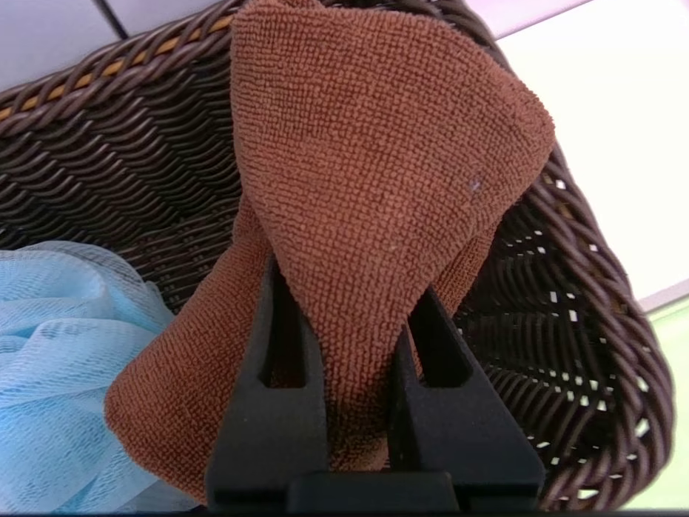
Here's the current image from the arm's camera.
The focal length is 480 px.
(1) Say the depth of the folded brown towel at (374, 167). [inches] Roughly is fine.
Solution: 4 inches
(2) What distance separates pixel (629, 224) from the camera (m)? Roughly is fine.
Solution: 0.27 meters
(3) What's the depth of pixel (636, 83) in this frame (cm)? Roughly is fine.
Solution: 28 centimeters
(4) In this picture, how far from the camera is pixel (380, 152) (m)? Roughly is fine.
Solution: 0.09 meters
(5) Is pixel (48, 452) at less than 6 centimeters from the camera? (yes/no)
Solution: No
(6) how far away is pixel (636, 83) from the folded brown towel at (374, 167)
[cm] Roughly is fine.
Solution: 26 centimeters
